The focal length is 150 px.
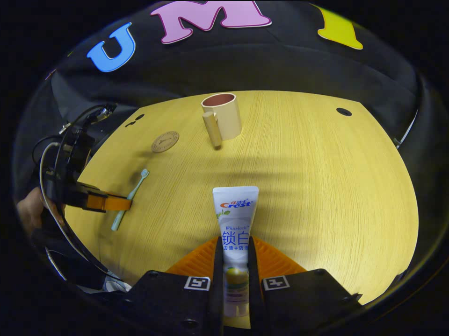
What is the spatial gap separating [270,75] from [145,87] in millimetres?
566

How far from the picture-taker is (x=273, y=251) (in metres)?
0.103

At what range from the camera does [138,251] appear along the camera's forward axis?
212 millimetres

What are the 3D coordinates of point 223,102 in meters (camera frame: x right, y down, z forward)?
(-0.005, -0.177, 0.330)

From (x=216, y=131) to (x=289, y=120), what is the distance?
0.212 meters

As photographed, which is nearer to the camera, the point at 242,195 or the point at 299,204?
the point at 242,195

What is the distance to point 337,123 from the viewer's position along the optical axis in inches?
12.34

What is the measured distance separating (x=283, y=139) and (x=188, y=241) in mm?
300

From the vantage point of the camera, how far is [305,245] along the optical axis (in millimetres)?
169

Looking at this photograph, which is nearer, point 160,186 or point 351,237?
point 351,237

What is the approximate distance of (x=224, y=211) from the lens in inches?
5.68

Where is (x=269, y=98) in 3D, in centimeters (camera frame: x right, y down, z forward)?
(15.0, -27.7, 45.8)

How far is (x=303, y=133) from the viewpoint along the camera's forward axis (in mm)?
314

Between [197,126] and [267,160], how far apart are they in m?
0.249

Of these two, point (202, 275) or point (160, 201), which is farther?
point (160, 201)

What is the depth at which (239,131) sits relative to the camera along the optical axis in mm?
349

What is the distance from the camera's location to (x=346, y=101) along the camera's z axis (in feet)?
1.247
